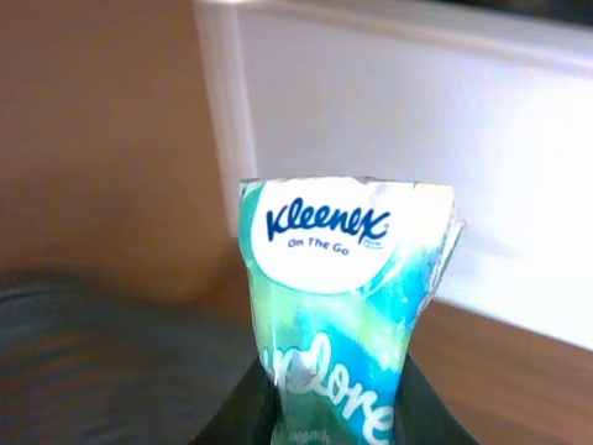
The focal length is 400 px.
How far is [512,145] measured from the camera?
1.386ft

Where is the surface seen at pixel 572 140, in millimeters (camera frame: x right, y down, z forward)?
(289, -86, 390)

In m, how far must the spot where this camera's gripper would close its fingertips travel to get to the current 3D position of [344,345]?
0.027

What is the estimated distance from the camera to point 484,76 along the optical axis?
396 millimetres

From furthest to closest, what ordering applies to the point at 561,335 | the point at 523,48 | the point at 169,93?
the point at 561,335 > the point at 169,93 > the point at 523,48

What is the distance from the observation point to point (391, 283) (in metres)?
0.069

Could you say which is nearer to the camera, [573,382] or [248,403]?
[248,403]

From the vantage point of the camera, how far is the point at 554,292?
1.661 ft

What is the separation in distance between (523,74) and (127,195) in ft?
1.401

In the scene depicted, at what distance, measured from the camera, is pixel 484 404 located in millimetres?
478

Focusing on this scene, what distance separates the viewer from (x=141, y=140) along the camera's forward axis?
1.421 ft

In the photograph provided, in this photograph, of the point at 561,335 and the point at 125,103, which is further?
the point at 561,335

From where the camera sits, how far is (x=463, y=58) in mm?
398

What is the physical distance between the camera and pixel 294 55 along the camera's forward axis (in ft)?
1.577

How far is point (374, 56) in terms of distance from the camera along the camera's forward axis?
438 mm

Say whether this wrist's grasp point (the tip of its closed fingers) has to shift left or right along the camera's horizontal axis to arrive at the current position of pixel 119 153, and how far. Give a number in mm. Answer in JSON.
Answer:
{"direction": "left", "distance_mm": 185}

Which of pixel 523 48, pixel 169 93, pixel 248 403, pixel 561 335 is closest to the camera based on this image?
pixel 248 403

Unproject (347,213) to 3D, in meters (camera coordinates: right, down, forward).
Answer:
(0.009, -0.002, 0.071)

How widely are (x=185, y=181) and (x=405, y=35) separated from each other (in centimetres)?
30.2

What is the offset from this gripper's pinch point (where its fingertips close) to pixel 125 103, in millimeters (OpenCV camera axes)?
(-174, -150, 312)

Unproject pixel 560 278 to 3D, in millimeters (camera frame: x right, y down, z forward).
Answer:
(345, 74, 489)

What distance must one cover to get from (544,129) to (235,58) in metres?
0.372

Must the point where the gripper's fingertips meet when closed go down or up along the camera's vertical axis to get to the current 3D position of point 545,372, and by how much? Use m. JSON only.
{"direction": "down", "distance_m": 0.170}

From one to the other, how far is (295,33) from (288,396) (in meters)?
0.467

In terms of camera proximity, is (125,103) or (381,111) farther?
(381,111)

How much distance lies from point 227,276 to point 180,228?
14.0 cm

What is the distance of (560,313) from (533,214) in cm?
17.2
